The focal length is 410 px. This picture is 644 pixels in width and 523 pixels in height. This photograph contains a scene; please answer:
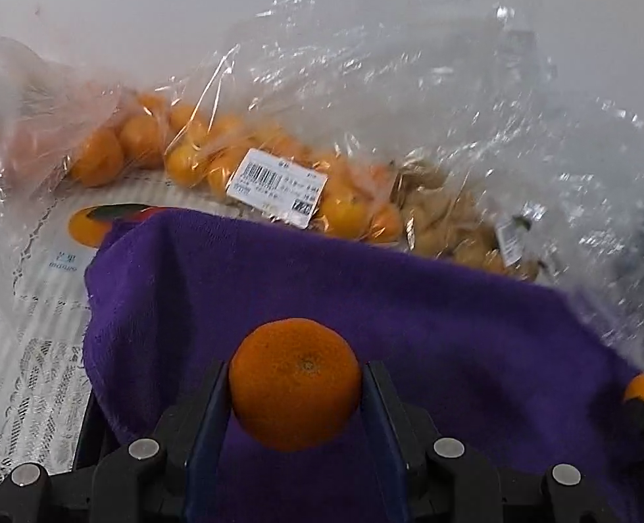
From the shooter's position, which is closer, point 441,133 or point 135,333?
point 135,333

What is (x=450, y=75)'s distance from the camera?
0.920 feet

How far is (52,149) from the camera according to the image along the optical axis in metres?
0.193

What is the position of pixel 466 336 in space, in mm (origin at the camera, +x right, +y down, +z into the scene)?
(91, 46, 238)

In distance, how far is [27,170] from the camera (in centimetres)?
17.7

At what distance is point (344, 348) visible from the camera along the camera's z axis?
0.113 meters

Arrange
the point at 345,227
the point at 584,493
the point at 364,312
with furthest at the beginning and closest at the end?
the point at 345,227
the point at 364,312
the point at 584,493

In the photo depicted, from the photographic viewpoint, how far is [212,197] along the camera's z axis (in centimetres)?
26.3

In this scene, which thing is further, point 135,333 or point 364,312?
point 364,312

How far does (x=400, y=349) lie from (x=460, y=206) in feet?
0.400

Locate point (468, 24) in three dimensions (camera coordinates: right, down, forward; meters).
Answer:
(0.091, -0.145, 0.205)

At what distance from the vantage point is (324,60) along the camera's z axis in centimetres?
26.5

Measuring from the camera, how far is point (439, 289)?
0.759 ft

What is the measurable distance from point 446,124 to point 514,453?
234mm

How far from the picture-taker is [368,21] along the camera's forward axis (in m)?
0.248

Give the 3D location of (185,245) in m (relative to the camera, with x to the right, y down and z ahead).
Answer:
(-0.066, -0.008, 0.190)

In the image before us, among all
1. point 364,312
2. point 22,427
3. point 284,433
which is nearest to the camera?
point 284,433

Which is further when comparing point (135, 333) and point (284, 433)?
point (135, 333)

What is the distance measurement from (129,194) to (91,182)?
28 mm

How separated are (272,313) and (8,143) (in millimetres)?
174

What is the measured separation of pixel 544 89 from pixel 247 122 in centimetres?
22.9

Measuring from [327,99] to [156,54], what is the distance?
0.154 metres

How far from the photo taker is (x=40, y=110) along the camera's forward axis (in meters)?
0.184
